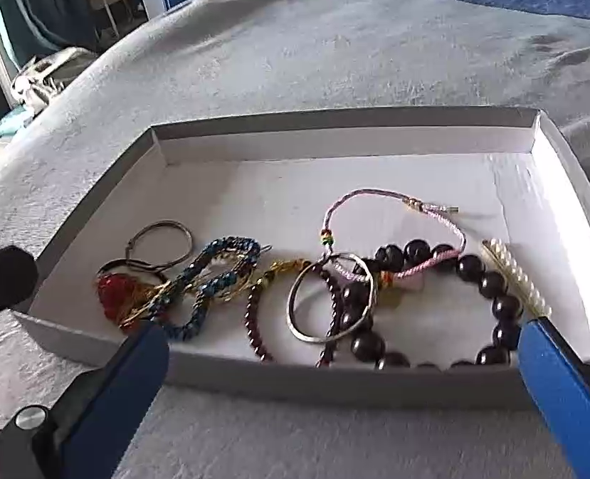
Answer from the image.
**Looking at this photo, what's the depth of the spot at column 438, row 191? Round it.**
That's 26 centimetres.

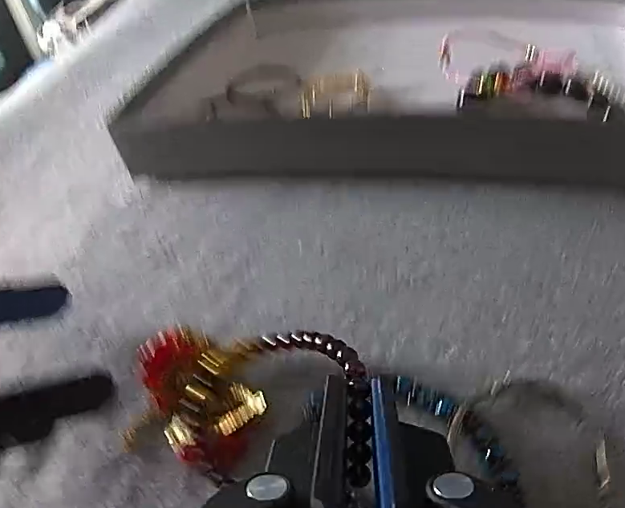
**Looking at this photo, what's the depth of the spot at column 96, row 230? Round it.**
That's 23 centimetres.

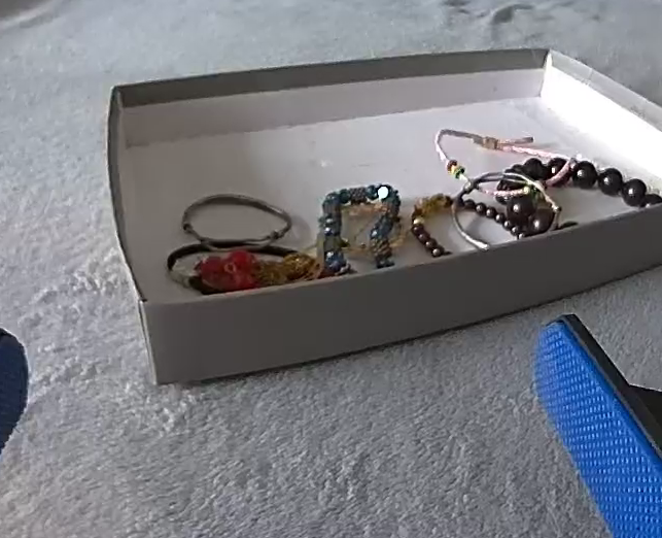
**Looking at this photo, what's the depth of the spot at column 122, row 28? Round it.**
That's 52 centimetres.

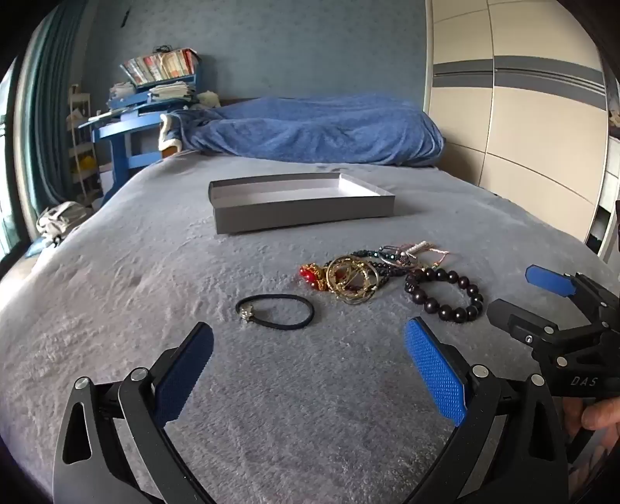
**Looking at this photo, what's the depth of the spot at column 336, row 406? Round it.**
That's 12 centimetres.

